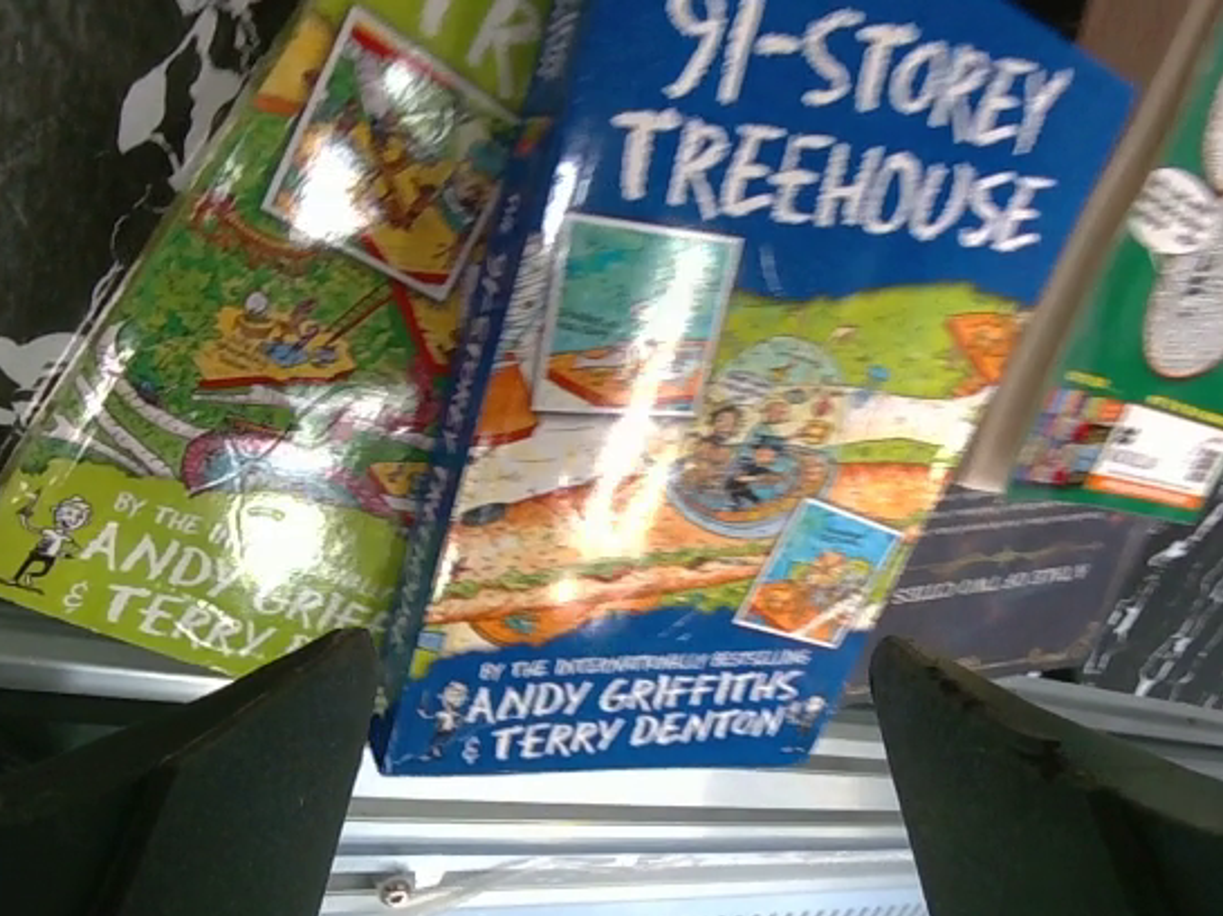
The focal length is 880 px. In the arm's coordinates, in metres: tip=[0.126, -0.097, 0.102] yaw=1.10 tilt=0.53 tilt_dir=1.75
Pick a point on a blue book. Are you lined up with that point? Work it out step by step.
Blue book: pixel (782, 230)
Where the gripper would land: (526, 525)
Offset right in the image ≈ 0.057 m
Offset up in the image ≈ 0.057 m
Image right, in the arm's axes = (cos(yaw), sin(yaw)) = (cos(1.10), sin(1.10)) = (0.454, 0.891)
Image up, in the arm's axes = (-sin(yaw), cos(yaw)) = (-0.891, 0.454)
Move = offset right * image right + offset up * image up = 0.057 * (0.454, 0.891) + 0.057 * (-0.891, 0.454) = (-0.025, 0.077) m
New position = tip + move = (0.126, -0.097) + (-0.025, 0.077) = (0.101, -0.020) m
Length of the move = sqrt((-0.025)^2 + 0.077^2) = 0.081 m
Lined up (within 0.02 m)? 0.081 >= 0.02, so no
